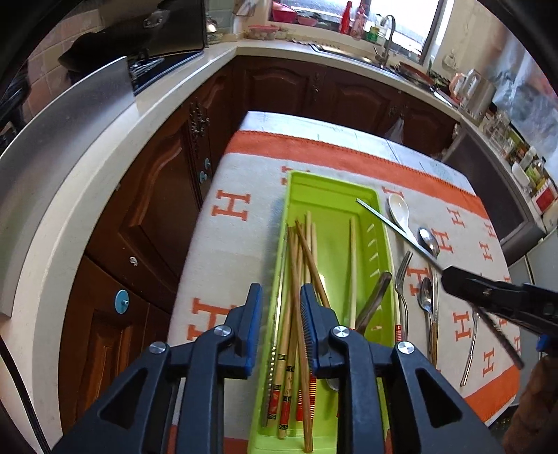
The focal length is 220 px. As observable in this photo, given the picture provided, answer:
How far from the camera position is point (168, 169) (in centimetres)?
37.5

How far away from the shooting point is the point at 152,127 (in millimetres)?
243

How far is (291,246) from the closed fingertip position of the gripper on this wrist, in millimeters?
115

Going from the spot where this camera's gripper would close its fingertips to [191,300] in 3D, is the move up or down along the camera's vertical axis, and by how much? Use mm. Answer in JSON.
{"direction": "down", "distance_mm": 31}

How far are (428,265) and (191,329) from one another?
325 mm

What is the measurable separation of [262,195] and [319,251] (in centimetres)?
10.8

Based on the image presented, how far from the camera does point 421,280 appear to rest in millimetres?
248

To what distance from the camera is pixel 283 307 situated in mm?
207

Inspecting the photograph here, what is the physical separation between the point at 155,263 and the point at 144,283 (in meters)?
0.06

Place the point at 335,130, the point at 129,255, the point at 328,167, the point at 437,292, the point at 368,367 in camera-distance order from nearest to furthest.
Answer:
the point at 368,367 < the point at 437,292 < the point at 129,255 < the point at 328,167 < the point at 335,130

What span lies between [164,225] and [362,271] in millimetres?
371

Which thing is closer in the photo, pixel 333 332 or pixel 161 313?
pixel 333 332

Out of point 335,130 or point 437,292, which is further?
point 335,130

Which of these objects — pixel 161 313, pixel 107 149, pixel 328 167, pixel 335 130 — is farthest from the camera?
pixel 335 130

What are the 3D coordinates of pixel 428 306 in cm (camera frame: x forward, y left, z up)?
(22.3, -20.0, -9.3)

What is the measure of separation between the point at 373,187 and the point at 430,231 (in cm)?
12.7

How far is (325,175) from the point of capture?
0.33m

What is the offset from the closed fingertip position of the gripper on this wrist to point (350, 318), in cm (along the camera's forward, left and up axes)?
(6.6, -7.3, -4.8)

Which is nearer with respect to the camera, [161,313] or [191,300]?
[191,300]

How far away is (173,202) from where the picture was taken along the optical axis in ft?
1.38

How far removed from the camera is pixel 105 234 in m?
0.21

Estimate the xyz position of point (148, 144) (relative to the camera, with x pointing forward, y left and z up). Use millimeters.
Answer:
(268, 201, 143)

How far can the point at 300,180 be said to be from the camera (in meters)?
0.26

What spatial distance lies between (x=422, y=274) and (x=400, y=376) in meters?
0.26

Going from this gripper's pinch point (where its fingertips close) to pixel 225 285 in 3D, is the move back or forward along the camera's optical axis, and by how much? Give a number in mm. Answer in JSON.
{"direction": "forward", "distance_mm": 86}

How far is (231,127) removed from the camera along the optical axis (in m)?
0.82

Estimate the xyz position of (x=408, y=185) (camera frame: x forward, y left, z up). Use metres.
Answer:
(0.354, -0.255, 0.100)
